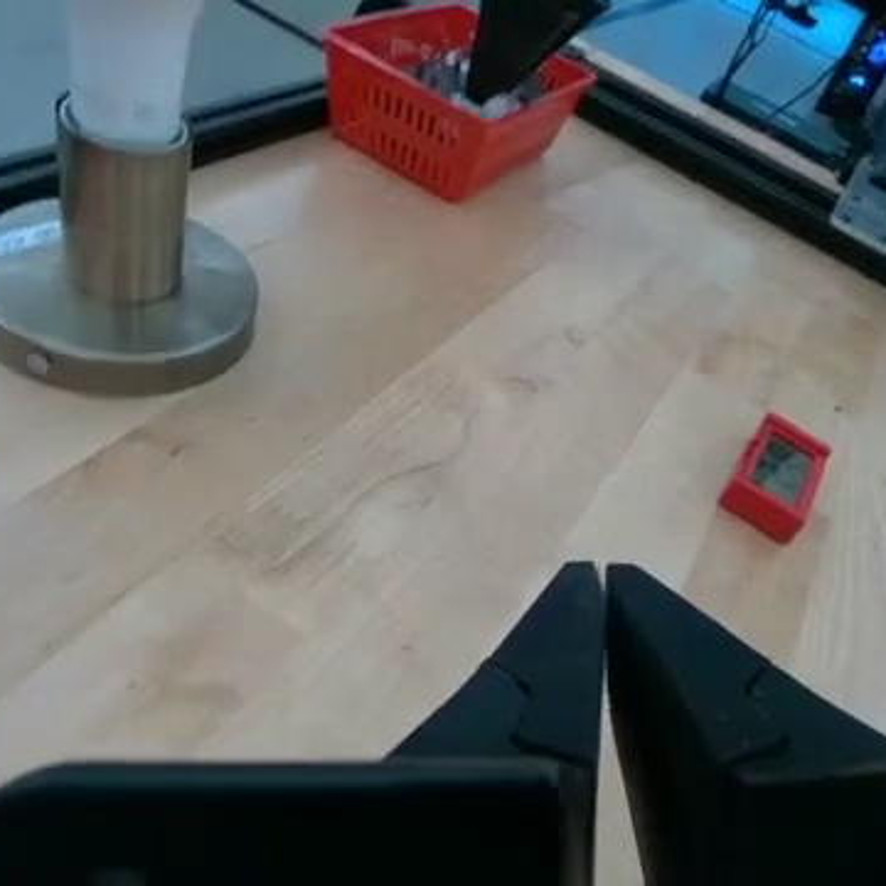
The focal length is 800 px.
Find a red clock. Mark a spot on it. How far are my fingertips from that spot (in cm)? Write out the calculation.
Where the fingertips would meet: at (599, 591), depth ≈ 11.0 cm
Red clock: at (774, 483), depth ≈ 34.4 cm
Ahead = object depth − fingertip depth = 34.4 − 11.0 = 23.4 cm
Right of the fingertips ≈ 9.7 cm
Down from the fingertips ≈ -0.5 cm
Straight-line distance = √(ahead² + right² + down²) = √(23.4² + 9.7² + (-0.5)²) = 25.3 cm
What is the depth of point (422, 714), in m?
0.232
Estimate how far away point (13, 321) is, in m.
0.262
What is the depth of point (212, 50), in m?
2.462
